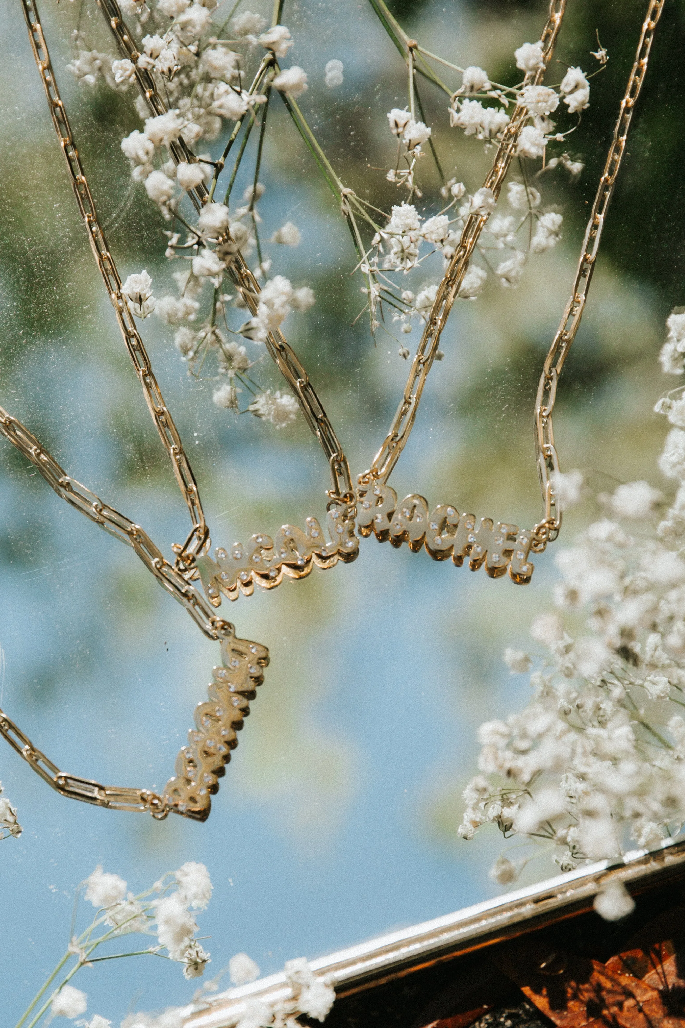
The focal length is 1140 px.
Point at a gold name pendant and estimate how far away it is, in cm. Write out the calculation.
Position in the image: (445, 533)
Edge pixels: (358, 504), (533, 565)
Size in pixels = sqrt((533 - 358)^2 + (565 - 504)^2) = 185 px
Real size: about 3.7 cm
Depth = focal length * real size / size in pixels = 1140 * 3.7 / 185 = 22.8 cm
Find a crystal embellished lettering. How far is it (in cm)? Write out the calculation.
Position in the image: (216, 729)
Edge pixels: (181, 813), (251, 643)
Size in pixels = sqrt((251 - 181)^2 + (813 - 643)^2) = 184 px
Real size: about 3.6 cm
Depth = focal length * real size / size in pixels = 1140 * 3.6 / 184 = 22.3 cm
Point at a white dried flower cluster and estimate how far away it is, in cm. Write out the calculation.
Position in the image: (167, 185)
Edge pixels: (183, 0), (235, 410)
Size in pixels = sqrt((235 - 183)^2 + (410 - 0)^2) = 413 px
Real size: about 8.1 cm
Depth = focal length * real size / size in pixels = 1140 * 8.1 / 413 = 22.4 cm
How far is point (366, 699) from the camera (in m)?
0.228
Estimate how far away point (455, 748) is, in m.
0.228
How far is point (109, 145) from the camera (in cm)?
22.6
